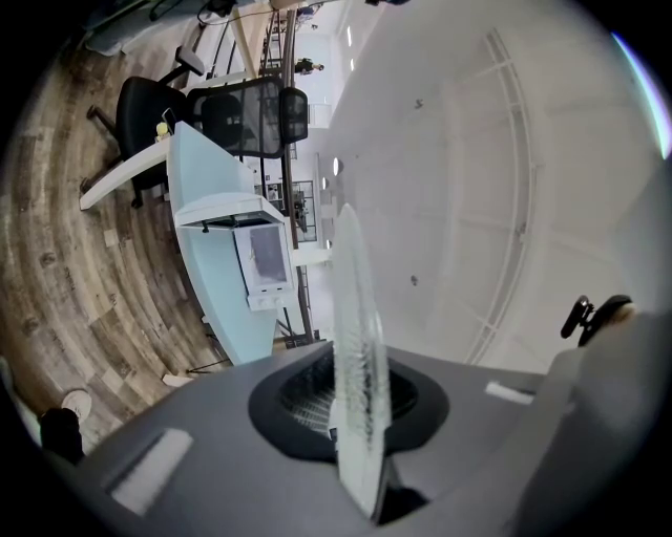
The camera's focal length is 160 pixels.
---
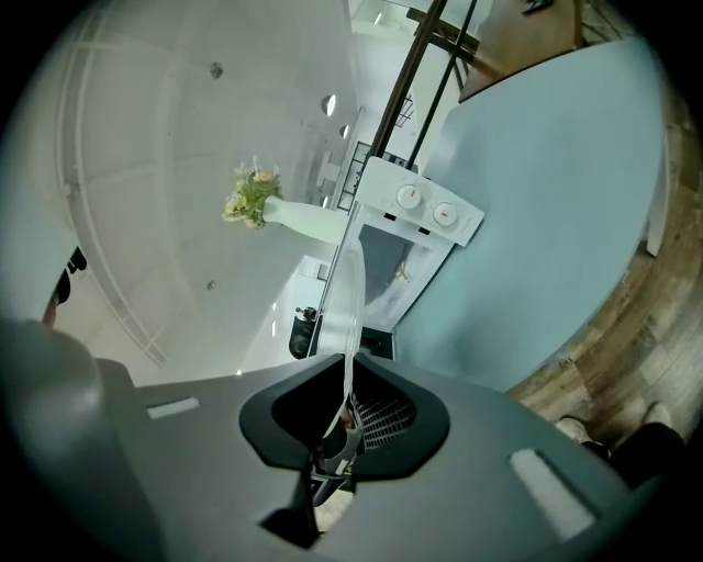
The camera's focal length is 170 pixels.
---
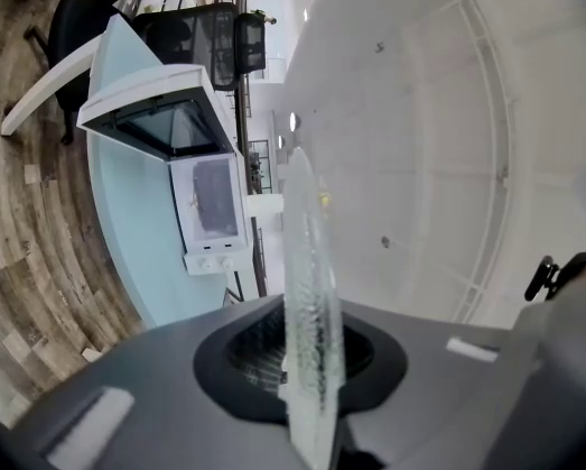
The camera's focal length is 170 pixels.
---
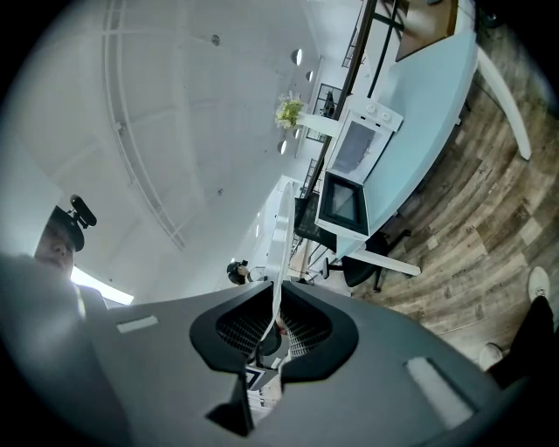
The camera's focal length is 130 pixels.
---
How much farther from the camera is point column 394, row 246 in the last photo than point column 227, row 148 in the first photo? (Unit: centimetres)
35.6 centimetres
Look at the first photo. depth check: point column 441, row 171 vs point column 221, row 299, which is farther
point column 441, row 171
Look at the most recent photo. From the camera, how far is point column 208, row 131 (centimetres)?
246.3 centimetres
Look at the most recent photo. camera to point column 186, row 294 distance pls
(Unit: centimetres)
240.9 centimetres
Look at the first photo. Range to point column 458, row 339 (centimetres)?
238.6 centimetres
